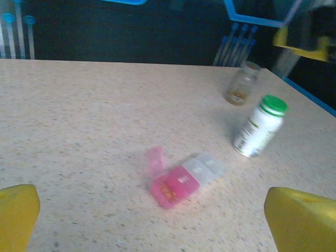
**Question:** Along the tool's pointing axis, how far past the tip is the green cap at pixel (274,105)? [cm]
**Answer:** 25.5

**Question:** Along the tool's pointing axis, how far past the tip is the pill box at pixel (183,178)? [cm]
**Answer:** 16.7

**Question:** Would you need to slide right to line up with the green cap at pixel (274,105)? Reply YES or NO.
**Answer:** YES

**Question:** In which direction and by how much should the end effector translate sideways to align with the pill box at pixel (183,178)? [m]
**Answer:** 0.043 to the right

